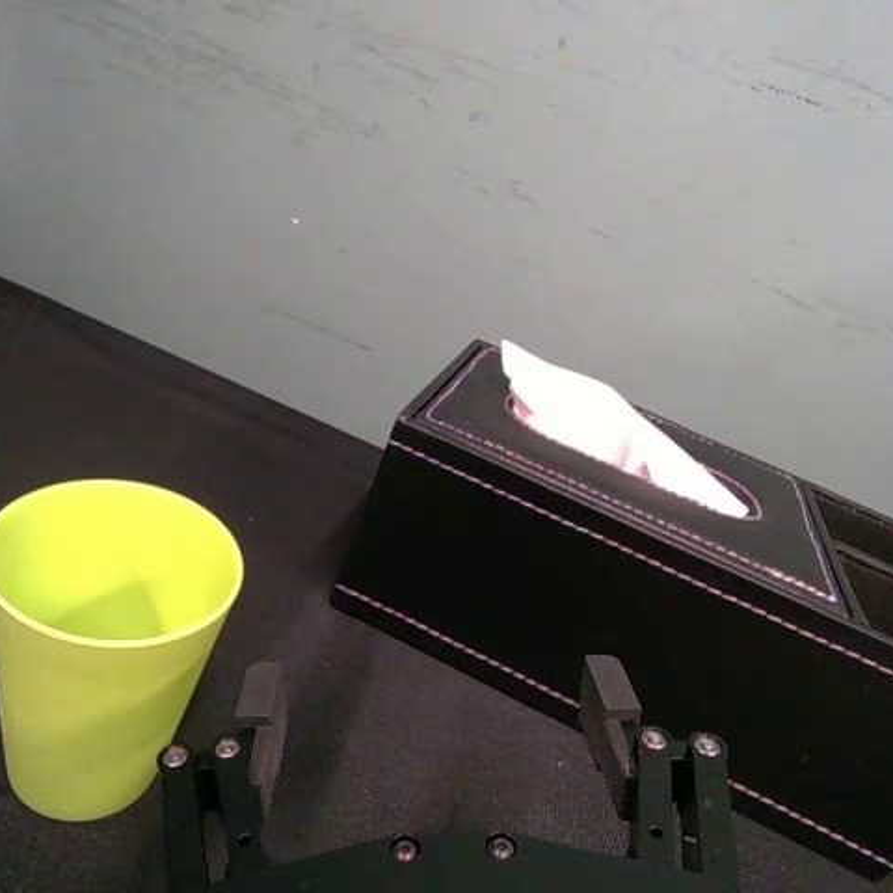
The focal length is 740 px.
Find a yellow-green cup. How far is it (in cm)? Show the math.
Position in the image: (112, 577)
Opposite edges: (98, 480), (141, 791)
Size in pixels = √((141 − 98)² + (791 − 480)²) = 314 px
Physical size ≈ 9.1 cm
Depth = focal length × physical size / size in pixels = 740 × 9.1 / 314 = 21.4 cm
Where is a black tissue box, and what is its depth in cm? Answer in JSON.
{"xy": [802, 631], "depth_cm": 24.7}
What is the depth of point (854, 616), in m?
0.246
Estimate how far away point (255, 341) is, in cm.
74.8
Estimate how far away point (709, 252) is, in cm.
58.3
